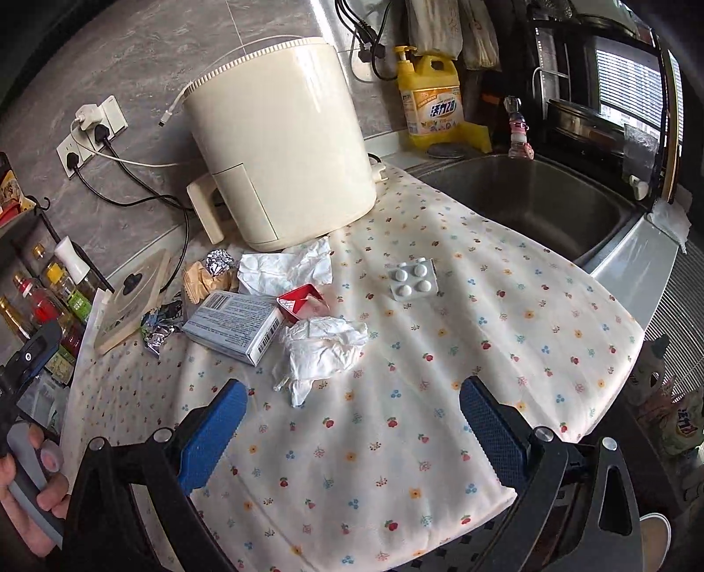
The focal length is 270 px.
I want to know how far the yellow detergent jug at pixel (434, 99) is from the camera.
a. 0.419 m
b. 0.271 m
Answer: a
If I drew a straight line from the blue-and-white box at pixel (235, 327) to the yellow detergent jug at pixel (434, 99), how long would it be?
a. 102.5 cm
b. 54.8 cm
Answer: b
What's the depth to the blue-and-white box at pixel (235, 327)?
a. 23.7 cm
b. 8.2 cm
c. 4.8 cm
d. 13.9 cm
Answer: a
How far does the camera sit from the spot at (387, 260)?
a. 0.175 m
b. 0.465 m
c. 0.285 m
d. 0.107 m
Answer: c
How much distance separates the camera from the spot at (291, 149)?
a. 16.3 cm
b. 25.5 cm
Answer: b
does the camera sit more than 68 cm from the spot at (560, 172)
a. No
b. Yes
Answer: a
